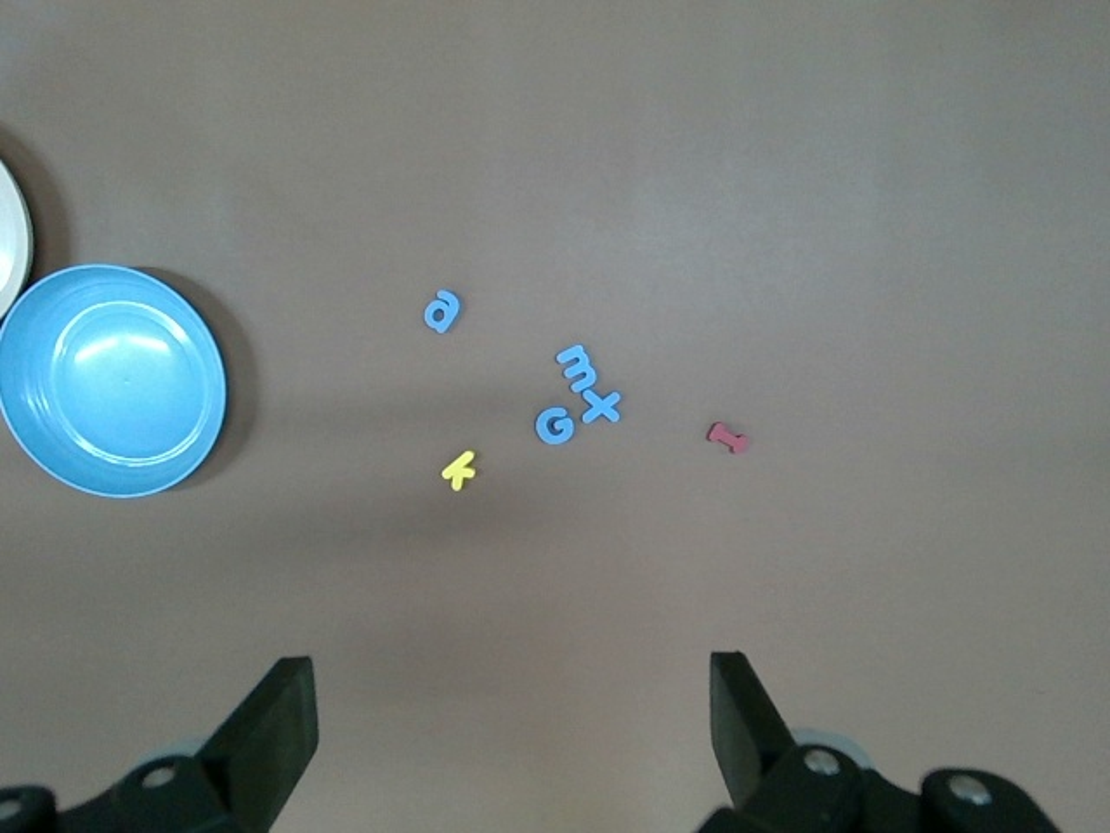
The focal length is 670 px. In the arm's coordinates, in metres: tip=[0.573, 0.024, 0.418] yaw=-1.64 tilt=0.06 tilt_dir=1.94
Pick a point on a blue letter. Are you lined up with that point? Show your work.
Blue letter: at (552, 424)
Spot straight below the gripper: (568, 419)
Gap right in the picture: about -0.014 m
Gap up in the picture: about -0.004 m
Picture right, in the arm's axes = (cos(yaw), sin(yaw)) = (cos(-1.64), sin(-1.64)) = (-0.069, -0.998)
Picture up, in the arm's axes = (-sin(yaw), cos(yaw)) = (0.998, -0.069)
Move = gap right * picture right + gap up * picture up = -0.014 * (-0.069, -0.998) + (-0.004) * (0.998, -0.069) = (-0.003, 0.014) m
New position = tip + move = (0.573, 0.024) + (-0.003, 0.014) = (0.570, 0.038) m
Distance to move = sqrt((-0.003)^2 + 0.014^2) = 0.014 m
Lined up (within 0.02 m)? 0.014 < 0.02, so yes
